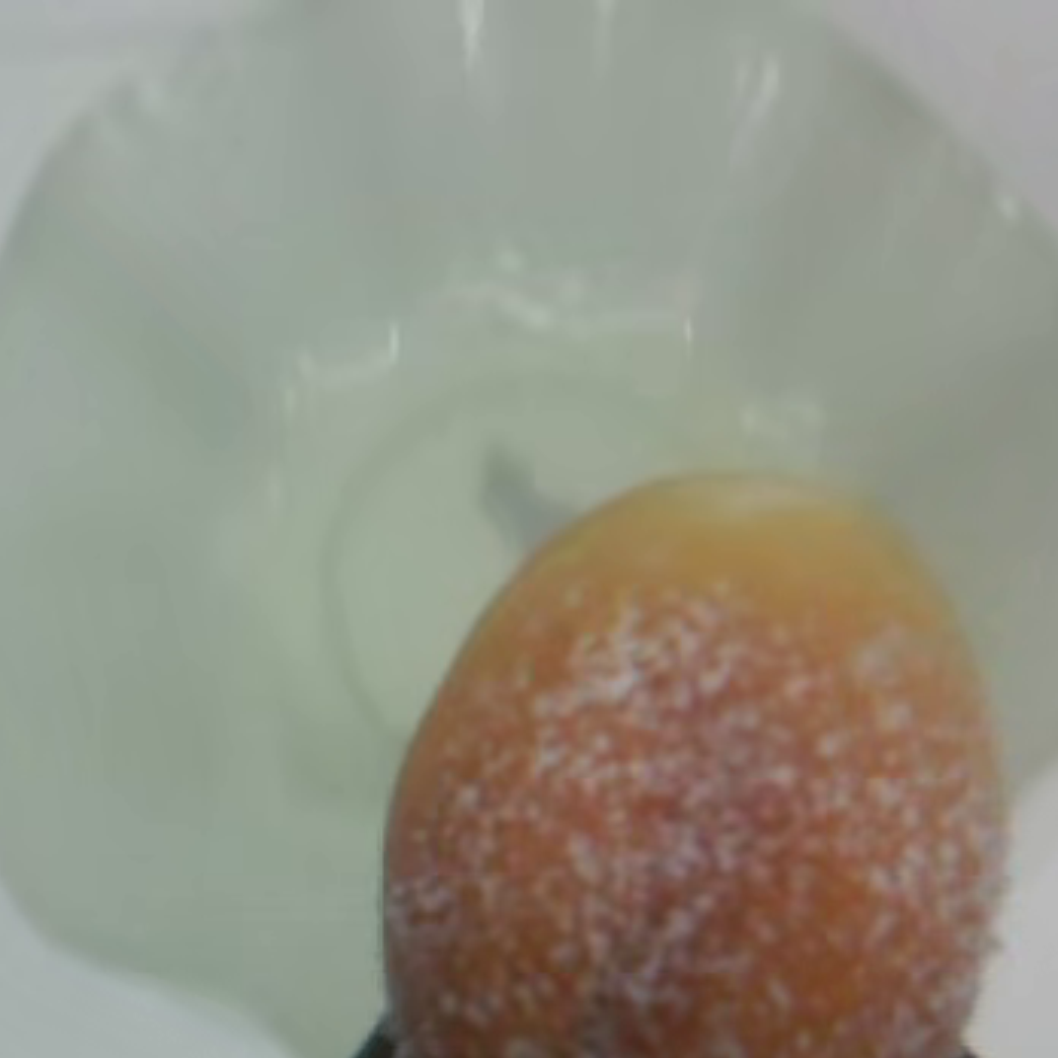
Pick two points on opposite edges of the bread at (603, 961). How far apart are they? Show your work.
True size ≈ 3.8 cm
Endpoints: (385, 947), (977, 987)
Apparent size = √((977 − 385)² + (987 − 947)²) = 593 px
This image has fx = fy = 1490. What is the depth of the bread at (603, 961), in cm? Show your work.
Depth = focal length × true size / apparent size = 1490 × 3.8 / 593 = 9.5 cm
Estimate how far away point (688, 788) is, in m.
0.091
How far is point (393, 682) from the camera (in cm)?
30.9
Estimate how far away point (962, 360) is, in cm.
29.6
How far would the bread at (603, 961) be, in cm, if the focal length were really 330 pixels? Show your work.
Depth = focal length × true size / apparent size = 330 × 3.8 / 593 = 2.1 cm
